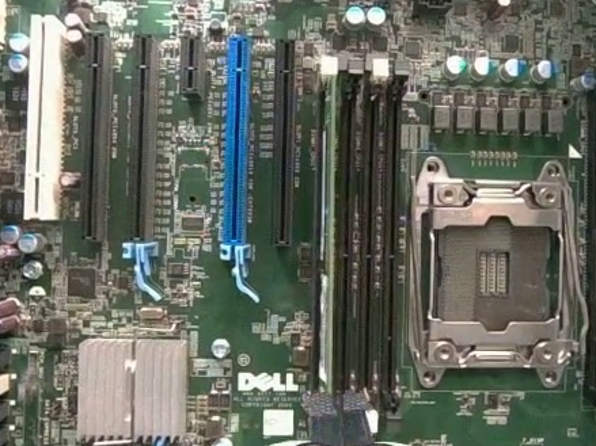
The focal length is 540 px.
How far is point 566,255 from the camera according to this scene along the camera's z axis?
9.57 inches

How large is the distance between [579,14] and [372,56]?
0.333ft

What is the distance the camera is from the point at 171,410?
0.23 metres

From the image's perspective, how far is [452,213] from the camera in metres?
0.23

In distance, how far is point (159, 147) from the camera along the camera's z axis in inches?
9.47

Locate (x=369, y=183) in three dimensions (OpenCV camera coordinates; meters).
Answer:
(0.033, -0.018, 0.240)

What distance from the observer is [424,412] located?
0.797 ft

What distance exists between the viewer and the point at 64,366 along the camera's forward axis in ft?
0.79

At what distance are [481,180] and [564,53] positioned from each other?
2.90 inches

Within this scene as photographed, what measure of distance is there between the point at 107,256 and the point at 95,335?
3.5 centimetres

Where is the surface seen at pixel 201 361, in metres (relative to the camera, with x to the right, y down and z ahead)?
(-0.043, 0.062, 0.241)

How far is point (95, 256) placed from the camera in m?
0.24

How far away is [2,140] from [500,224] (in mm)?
226

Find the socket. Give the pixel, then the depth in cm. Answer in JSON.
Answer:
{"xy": [494, 267], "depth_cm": 24.2}

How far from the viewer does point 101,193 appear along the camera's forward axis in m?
0.23
